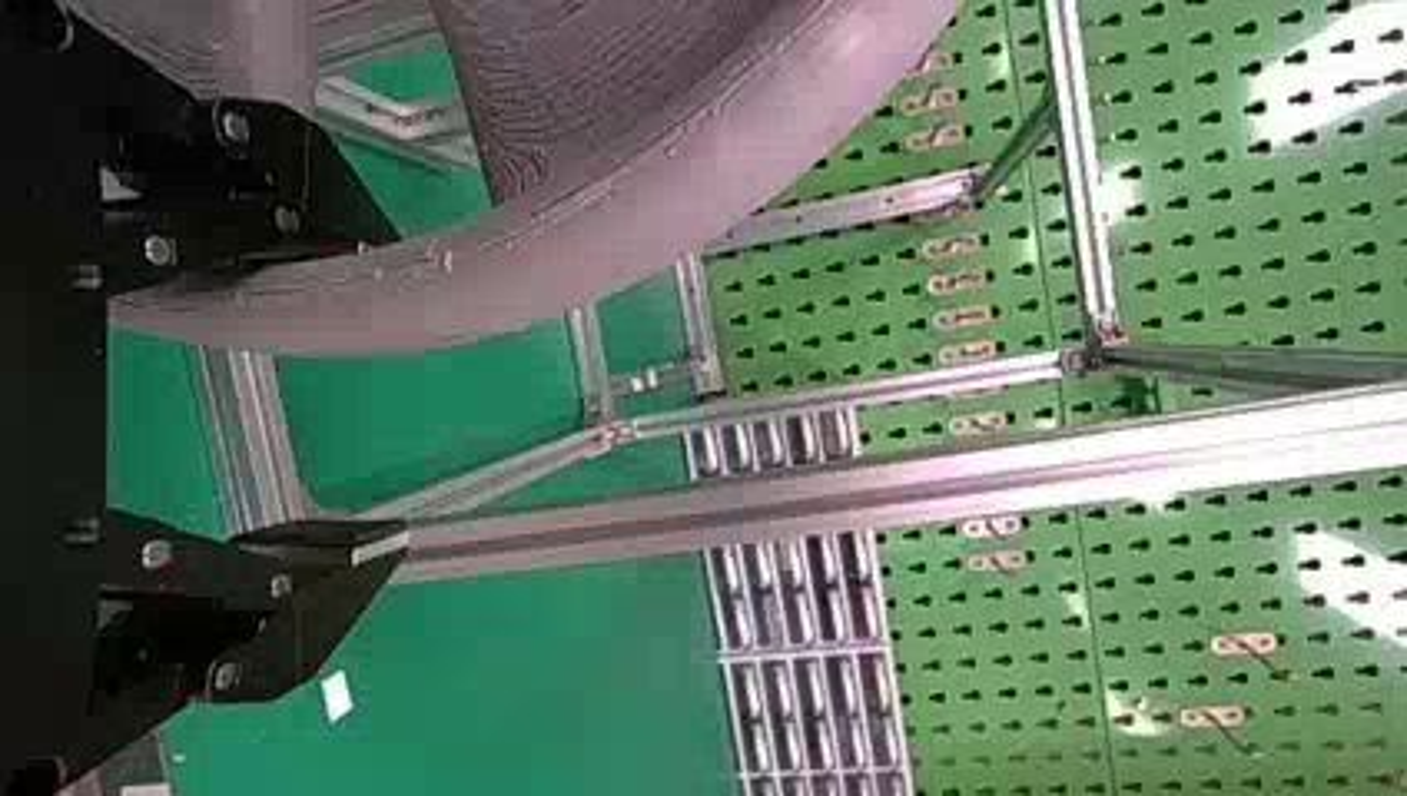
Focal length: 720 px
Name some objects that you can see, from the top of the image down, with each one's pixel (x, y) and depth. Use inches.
1. green pegboard: [1252, 157], 35.7 in
2. metal roller track: [808, 674], 36.5 in
3. white paper piece: [336, 688], 12.5 in

